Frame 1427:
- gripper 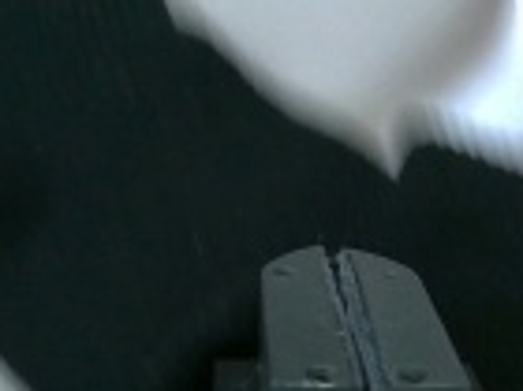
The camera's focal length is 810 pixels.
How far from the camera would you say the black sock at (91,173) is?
0.177 m
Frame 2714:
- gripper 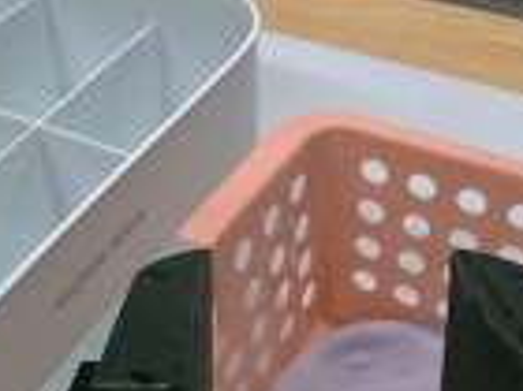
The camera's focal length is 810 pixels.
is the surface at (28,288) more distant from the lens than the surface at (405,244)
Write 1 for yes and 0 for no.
0
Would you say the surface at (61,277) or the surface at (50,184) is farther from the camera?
the surface at (50,184)
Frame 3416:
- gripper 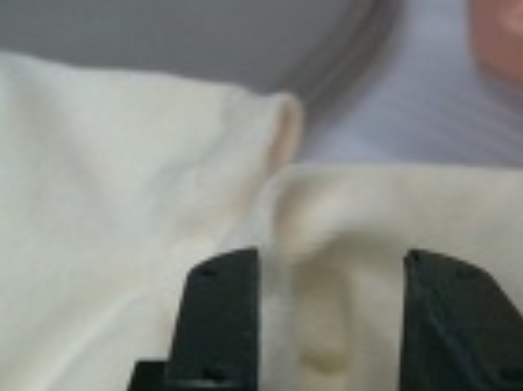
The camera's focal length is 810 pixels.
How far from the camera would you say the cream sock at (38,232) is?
0.150 m
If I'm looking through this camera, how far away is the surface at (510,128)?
0.167 m
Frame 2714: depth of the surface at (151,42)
0.337 m
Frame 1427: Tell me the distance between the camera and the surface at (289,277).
0.099 m
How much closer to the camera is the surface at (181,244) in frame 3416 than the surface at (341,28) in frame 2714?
0.323 m
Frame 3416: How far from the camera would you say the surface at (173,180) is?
0.156 m
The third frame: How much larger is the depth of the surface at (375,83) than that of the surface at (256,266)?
0.087 m
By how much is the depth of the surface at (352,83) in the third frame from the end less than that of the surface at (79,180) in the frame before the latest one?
0.110 m
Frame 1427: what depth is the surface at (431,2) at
0.195 m
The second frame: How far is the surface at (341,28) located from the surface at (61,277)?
0.287 m
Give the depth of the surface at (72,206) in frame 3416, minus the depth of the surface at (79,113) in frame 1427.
-0.033 m
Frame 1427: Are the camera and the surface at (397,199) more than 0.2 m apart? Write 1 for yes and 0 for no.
0
